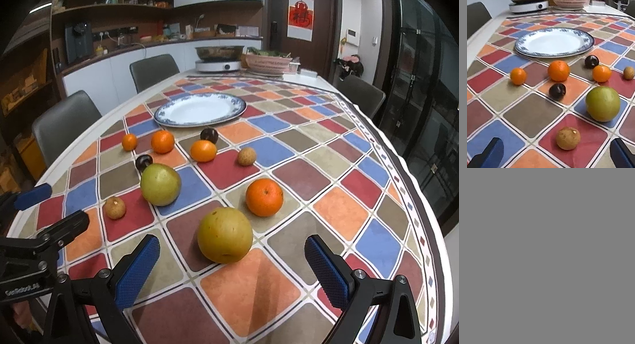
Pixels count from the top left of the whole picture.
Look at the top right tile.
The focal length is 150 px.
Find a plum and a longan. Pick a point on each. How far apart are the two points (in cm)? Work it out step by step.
Plum: pixel (591, 62), depth ≈ 28.8 cm
Longan: pixel (568, 138), depth ≈ 16.3 cm
Difference across the image ≈ 13.2 cm
Depth difference = 28.8 - 16.3 = 12.5 cm
Distance = √(difference across the image² + depth difference²) = √(13.2² + 12.5²) = 18.2 cm
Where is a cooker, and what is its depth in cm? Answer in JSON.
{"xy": [528, 6], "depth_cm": 71.1}
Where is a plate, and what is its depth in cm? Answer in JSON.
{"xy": [554, 42], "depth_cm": 39.9}
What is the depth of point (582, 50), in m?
0.335
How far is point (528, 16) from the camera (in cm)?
70.4
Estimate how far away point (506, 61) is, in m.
0.339
